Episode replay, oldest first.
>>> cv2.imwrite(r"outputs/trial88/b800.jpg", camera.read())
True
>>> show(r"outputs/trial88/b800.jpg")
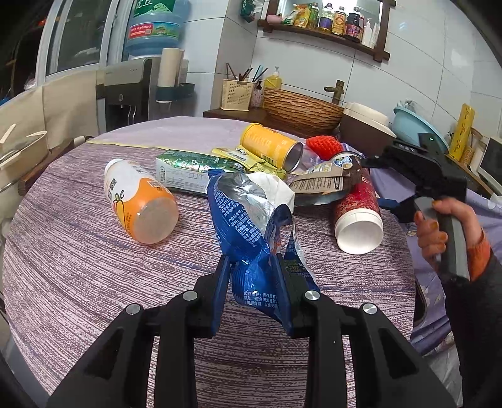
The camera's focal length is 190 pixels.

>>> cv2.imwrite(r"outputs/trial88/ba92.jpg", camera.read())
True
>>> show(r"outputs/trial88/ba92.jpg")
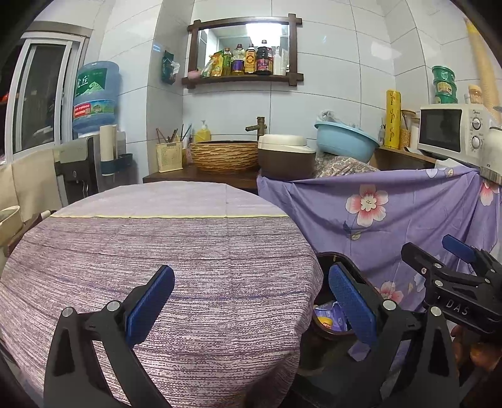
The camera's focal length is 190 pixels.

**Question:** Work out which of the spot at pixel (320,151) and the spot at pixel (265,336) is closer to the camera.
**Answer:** spot at pixel (265,336)

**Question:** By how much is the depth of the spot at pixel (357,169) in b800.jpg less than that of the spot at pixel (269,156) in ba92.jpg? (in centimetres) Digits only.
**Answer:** 51.3

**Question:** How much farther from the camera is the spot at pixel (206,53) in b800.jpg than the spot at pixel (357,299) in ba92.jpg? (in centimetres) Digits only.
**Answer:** 56.8

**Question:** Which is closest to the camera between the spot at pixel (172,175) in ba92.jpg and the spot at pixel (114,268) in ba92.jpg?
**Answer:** spot at pixel (114,268) in ba92.jpg

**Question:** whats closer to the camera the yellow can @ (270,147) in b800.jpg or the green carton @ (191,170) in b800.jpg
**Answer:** green carton

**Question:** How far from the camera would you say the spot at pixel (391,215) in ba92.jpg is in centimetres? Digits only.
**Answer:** 53.4

